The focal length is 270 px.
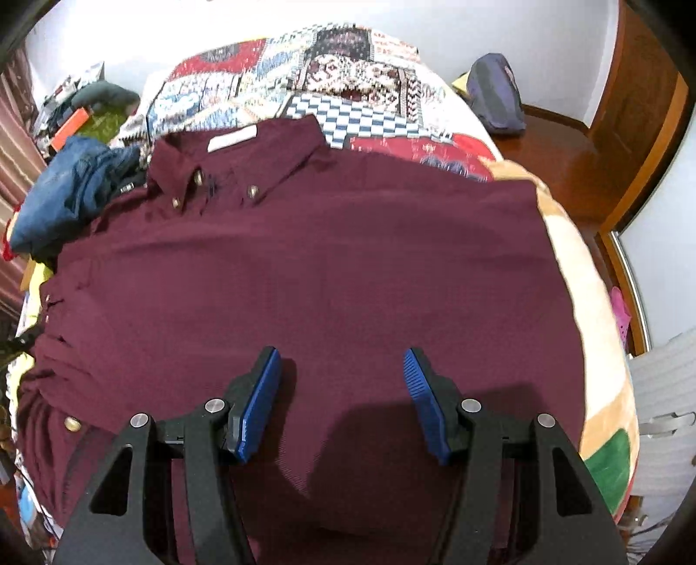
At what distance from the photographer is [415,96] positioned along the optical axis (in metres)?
0.375

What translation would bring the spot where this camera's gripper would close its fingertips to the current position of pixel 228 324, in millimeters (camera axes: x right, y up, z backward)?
(-63, 16, -11)

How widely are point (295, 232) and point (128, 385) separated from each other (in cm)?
14.6

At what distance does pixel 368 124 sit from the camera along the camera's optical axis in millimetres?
299

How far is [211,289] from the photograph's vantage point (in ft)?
0.505

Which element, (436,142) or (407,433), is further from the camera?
(436,142)

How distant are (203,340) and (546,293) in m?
0.211

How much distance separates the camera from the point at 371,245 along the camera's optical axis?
0.163 metres

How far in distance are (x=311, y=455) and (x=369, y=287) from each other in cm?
9.2

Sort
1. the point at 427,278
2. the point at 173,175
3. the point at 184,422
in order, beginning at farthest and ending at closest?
the point at 173,175 > the point at 427,278 > the point at 184,422

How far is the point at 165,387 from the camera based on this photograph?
0.380 feet

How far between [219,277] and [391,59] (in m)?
0.559

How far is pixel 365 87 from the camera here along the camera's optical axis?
14.77 inches

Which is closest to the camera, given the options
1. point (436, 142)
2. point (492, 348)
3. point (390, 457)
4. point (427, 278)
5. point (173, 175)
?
point (390, 457)

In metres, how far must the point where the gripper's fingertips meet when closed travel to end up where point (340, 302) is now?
0.032

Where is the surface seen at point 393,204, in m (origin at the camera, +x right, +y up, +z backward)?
(0.038, 0.058, -0.176)

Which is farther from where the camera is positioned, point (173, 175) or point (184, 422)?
point (173, 175)

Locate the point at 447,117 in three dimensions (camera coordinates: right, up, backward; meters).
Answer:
(0.186, 0.293, -0.366)

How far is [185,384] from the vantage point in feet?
0.386

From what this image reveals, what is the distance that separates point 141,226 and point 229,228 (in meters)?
0.136

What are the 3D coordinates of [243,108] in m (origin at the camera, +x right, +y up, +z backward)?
(-0.135, 0.253, -0.300)

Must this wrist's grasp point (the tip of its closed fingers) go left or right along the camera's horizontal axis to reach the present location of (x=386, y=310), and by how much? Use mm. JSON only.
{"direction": "right", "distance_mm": 24}

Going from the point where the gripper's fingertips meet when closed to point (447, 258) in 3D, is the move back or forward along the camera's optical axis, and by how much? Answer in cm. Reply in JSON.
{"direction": "forward", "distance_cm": 2.4}

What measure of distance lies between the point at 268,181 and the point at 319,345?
173 millimetres

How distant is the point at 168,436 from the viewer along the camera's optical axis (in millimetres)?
61

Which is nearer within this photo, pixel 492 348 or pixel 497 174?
pixel 492 348

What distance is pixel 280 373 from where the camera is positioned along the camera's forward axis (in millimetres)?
111
